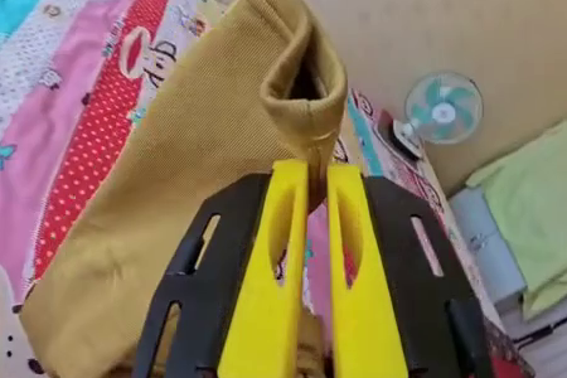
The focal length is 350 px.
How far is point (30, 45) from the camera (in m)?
0.581
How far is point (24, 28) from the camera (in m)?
0.586
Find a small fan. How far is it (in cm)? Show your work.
Position in the image: (445, 106)
Opposite edges: (407, 97), (480, 120)
Size in the image = sqrt((480 - 407)^2 + (120 - 97)^2) = 77 px
Real size: about 36.5 cm
Distance from the camera = focal length * real size / size in the image = 350 * 36.5 / 77 = 165.9 cm
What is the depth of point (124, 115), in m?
0.688
